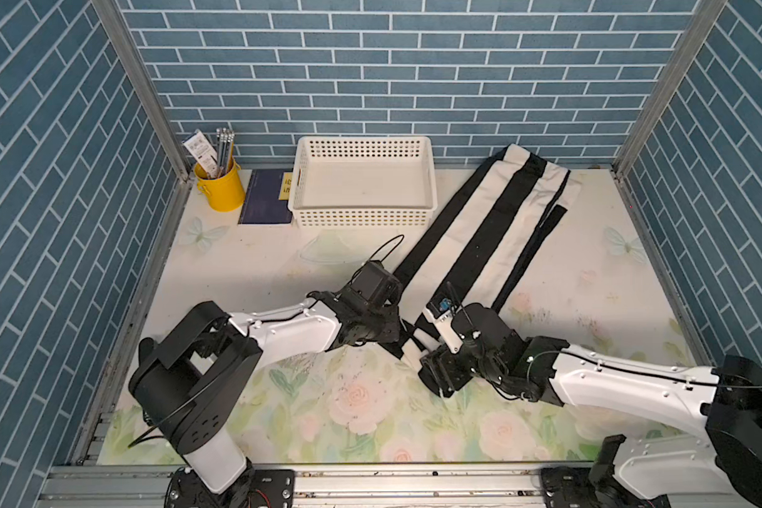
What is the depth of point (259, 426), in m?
0.821
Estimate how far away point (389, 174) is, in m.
1.218
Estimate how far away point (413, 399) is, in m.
0.850
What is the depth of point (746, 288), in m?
0.849
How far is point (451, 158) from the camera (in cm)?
125.1
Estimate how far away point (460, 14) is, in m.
0.944
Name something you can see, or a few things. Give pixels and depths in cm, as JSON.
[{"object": "pens in cup", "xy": [224, 137], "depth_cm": 104.4}, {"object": "aluminium front rail", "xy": [66, 497], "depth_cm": 76.1}, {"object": "white paper tag in cup", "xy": [198, 143], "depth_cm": 105.3}, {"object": "white plastic basket", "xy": [335, 181], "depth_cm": 120.3}, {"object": "dark blue notebook", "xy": [263, 204], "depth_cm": 113.2}, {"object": "yellow pen cup", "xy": [226, 192], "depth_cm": 108.4}]
